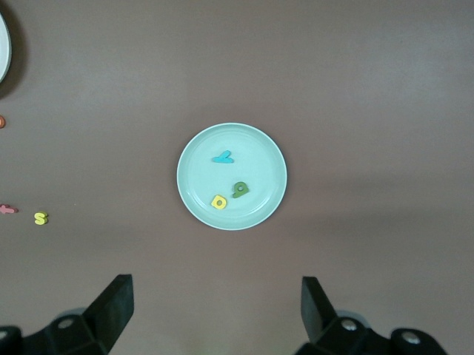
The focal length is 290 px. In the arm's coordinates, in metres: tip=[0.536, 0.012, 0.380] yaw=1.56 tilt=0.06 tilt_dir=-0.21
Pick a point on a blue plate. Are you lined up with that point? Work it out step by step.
Blue plate: pixel (231, 177)
Where the gripper would land: (233, 174)
Gap right in the picture ~ -0.004 m
Gap up in the picture ~ -0.004 m
Picture right, in the arm's axes = (cos(yaw), sin(yaw)) = (cos(1.56), sin(1.56)) = (0.011, 1.000)
Picture up, in the arm's axes = (-sin(yaw), cos(yaw)) = (-1.000, 0.011)
Move = gap right * picture right + gap up * picture up = -0.004 * (0.011, 1.000) + (-0.004) * (-1.000, 0.011) = (0.004, -0.004) m
Goal = tip + move = (0.536, 0.012) + (0.004, -0.004) = (0.540, 0.008) m
Distance to move = sqrt(0.004**2 + (-0.004)**2) = 0.006 m
Lined up (within 0.02 m)? 0.006 < 0.02, so yes
